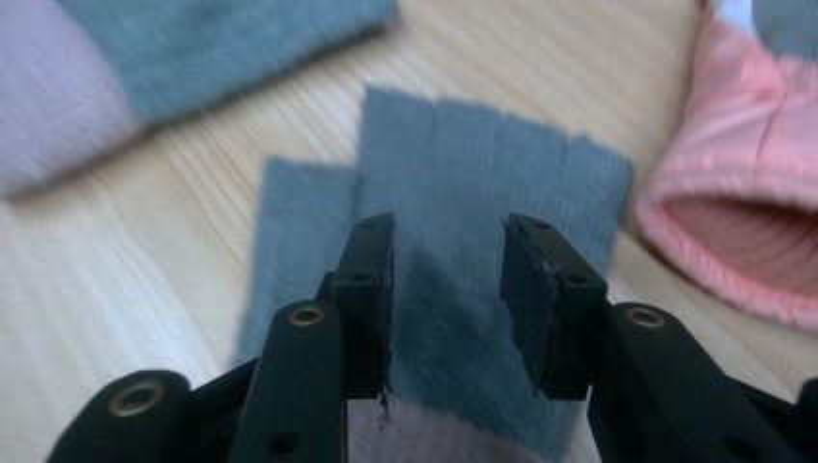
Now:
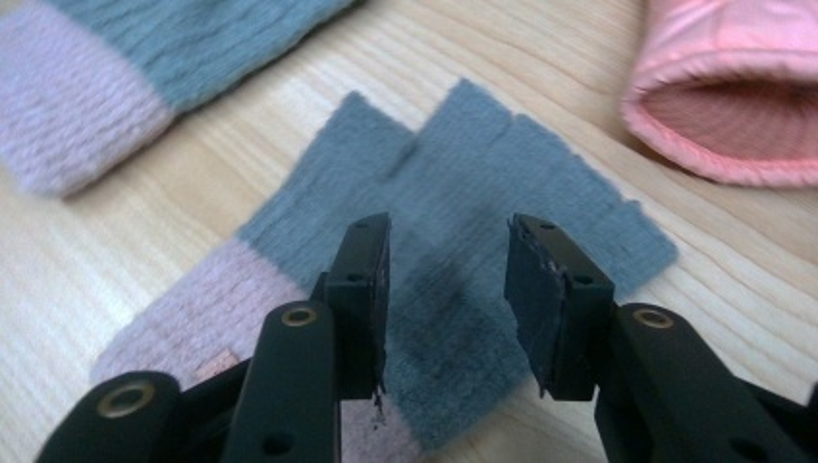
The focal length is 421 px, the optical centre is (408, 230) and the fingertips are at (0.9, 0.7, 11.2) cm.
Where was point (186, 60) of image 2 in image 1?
[167, 70]
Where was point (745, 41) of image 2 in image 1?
[796, 164]
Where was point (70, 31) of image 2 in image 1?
[57, 23]
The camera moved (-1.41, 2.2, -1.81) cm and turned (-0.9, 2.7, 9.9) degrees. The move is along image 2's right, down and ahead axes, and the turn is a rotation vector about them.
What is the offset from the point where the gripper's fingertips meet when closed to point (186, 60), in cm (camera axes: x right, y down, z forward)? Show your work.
Match in image 1: (167, 70)
Lens distortion: small
With the camera's turn undone = (167, 70) rotated by (0.9, -2.7, -9.9) degrees = (113, 105)
Shift in x = 113 - 186 = -73 px
Pixels from centre = 113 - 408 = -295 px
Depth = (focal length * move right - pixels from centre * move ahead) / shift = (421 * (-1.41) - (-295) * (-1.81)) / (-73) = (-593.61 - 533.95) / (-73) = -1127.56 / (-73) = 15.4 cm
Right of the camera = (x - centre x) * depth / focal length = (186 - 408) * 15.4 / 421 = -8.1 cm
Down from the camera = (y - centre y) * depth / focal length = (60 - 230) * 15.4 / 421 = -6.2 cm
From the fingertips = (right, down, depth) - fingertips = (-8.1, -6.2, 15.4) - (0.9, 0.7, 11.2) = (-9.0, -6.9, 4.2) cm
Is that point where the fingertips would close? no
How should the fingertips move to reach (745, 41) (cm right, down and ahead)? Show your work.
Match in image 1: (796, 164)
Lens distortion: small
With the camera's turn undone = (796, 164) rotated by (0.9, -2.7, -9.9) degrees = (745, 98)
Shift in y = 98 - 41 = 57 px
Pixels from centre = 98 - 230 = -132 px
Depth = (focal length * move down - pixels from centre * move ahead) / shift = (421 * 2.2 - (-132) * (-1.81)) / 57 = (926.2 - 238.92) / 57 = 687.28 / 57 = 12.1 cm
Right of the camera = (x - centre x) * depth / focal length = (745 - 408) * 12.1 / 421 = 9.7 cm
Down from the camera = (y - centre y) * depth / focal length = (41 - 230) * 12.1 / 421 = -5.4 cm
From the fingertips = (right, down, depth) - fingertips = (9.7, -5.4, 12.1) - (0.9, 0.7, 11.2) = (8.8, -6.1, 0.9) cm
Is that point where the fingertips would close? no
